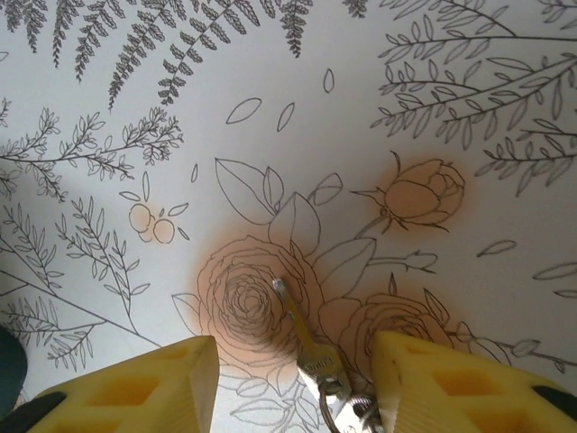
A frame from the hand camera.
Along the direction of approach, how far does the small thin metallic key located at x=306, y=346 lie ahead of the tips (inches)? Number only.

0.2

